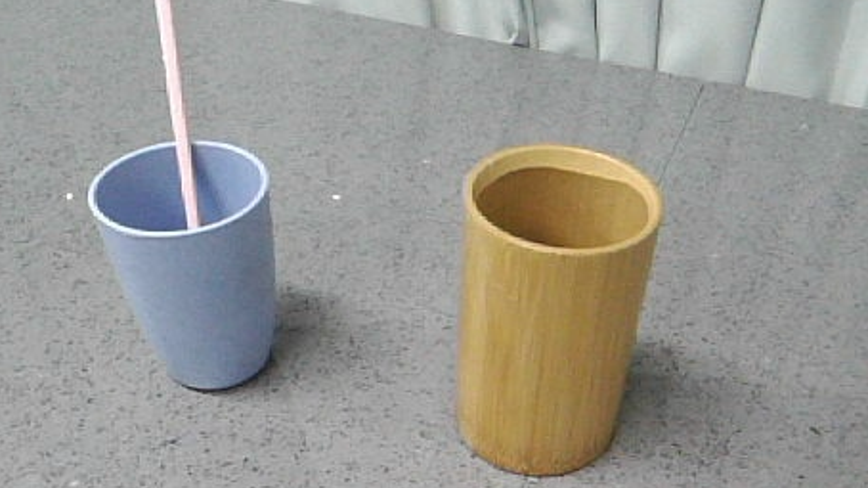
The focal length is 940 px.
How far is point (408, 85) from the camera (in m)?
0.738
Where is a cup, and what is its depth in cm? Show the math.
Pixel: (197, 286)
Opposite edges: (114, 271), (273, 260)
Apparent span = √((273 − 114)² + (271 − 260)²) = 159 px
Physical span ≈ 7.0 cm
Distance = focal length × physical span ÷ apparent span = 940 × 7.0 ÷ 159 = 41.4 cm
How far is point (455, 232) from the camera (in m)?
0.594
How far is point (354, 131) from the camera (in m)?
0.684
